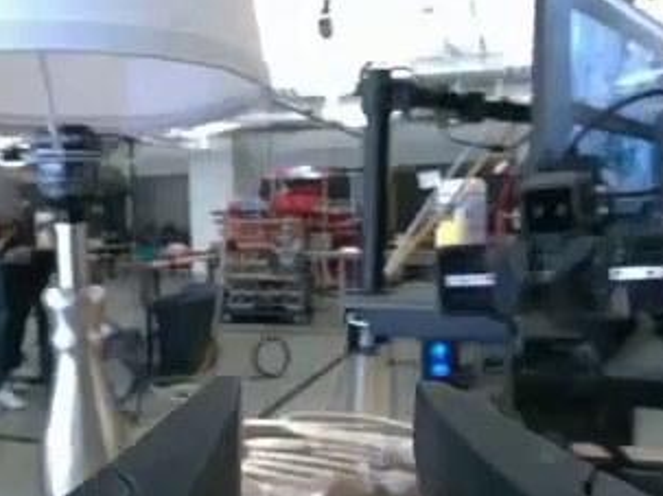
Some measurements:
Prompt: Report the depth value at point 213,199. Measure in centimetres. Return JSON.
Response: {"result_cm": 446.3}

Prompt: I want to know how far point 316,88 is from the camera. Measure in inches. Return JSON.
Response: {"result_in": 179.7}

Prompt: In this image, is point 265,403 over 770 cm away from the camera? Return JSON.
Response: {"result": false}

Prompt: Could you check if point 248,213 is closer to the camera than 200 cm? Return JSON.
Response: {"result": false}

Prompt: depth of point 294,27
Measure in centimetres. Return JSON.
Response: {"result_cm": 454.3}

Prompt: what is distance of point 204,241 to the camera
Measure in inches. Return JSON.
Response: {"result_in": 175.3}

